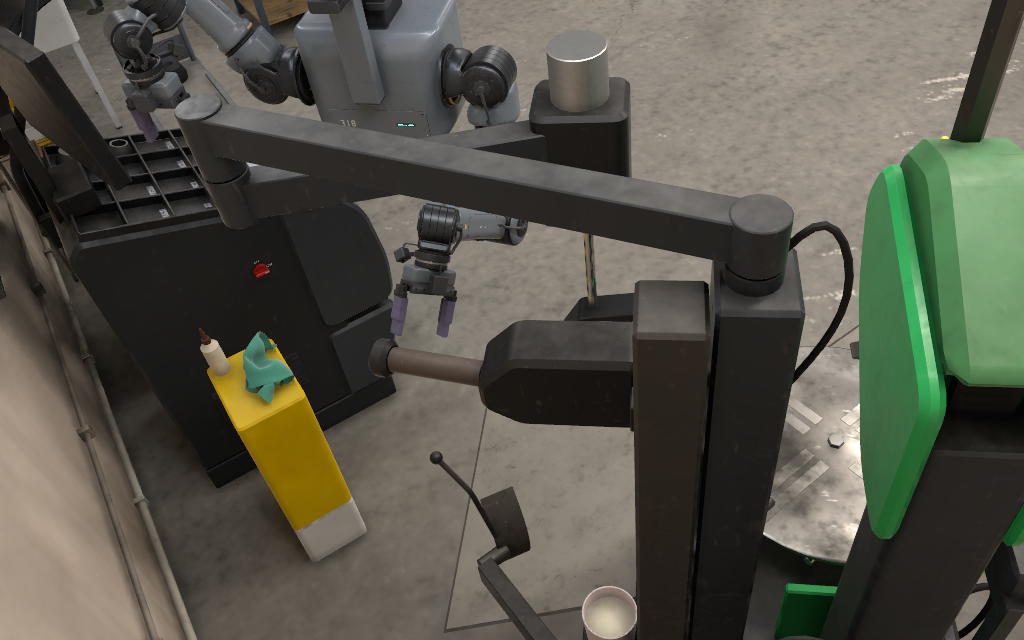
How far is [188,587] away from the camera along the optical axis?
274.4 centimetres

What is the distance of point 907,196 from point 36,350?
2.413 m

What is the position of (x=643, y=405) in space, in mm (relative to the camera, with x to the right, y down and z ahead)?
(168, 109, 1087)

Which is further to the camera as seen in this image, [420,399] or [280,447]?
[420,399]

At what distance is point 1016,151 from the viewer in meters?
1.076

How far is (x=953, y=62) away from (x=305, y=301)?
139.03 inches

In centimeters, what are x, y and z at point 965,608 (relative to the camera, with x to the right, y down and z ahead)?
(128.8, 81.9, 241.9)

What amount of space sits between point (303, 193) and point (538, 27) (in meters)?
4.084

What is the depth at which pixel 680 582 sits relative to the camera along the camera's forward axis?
1.415 metres

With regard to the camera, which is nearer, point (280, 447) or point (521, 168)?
point (521, 168)

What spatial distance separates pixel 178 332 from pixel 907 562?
6.737 feet

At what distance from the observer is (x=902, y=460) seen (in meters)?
1.064

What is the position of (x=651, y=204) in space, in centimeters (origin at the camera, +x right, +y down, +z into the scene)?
(15.9, -13.2, 97.3)

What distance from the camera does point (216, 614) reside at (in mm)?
2667

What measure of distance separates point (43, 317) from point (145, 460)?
619 mm

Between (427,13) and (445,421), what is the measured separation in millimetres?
1679

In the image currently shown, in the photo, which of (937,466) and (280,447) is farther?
(280,447)

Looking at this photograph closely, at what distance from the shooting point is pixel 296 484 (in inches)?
97.62

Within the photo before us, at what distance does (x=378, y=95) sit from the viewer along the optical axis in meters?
1.762

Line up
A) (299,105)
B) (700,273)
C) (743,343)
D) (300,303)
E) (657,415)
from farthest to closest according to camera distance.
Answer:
(299,105) → (700,273) → (300,303) → (657,415) → (743,343)

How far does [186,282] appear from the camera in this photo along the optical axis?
8.026 ft

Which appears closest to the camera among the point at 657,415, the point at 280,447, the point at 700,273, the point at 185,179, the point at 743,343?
the point at 743,343

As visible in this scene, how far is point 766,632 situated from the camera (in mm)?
1809
